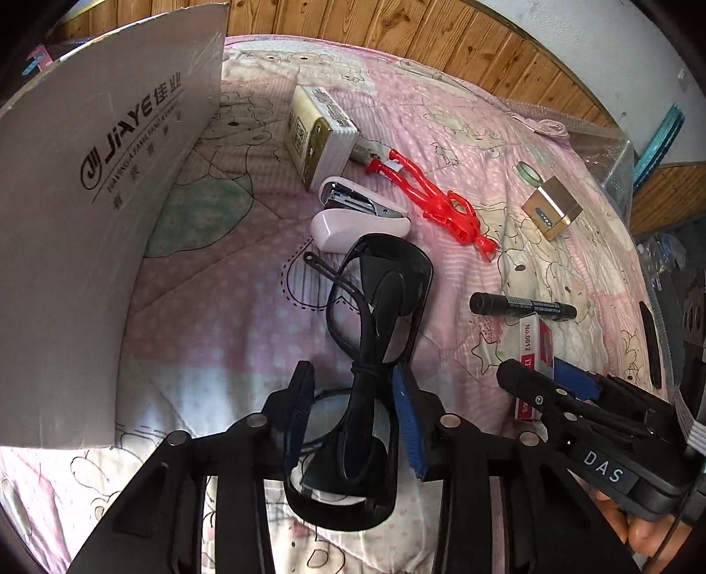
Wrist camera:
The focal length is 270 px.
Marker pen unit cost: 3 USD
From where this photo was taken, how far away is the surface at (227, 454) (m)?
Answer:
0.061 meters.
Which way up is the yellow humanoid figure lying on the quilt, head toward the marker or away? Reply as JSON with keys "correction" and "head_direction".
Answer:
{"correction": "the figure is red, not yellow", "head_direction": "toward the marker"}
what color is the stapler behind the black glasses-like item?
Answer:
It's a pale pink, almost white, with a metal middle.
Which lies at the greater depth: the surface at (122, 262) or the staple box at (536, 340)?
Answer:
The staple box at (536, 340).
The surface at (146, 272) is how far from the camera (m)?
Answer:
0.124 meters.
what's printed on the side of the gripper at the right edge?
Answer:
It has the letters DAS in white.
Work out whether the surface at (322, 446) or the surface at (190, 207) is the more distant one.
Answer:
The surface at (190, 207).
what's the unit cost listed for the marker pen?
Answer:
The marker pen is listed at 3 USD per unit.
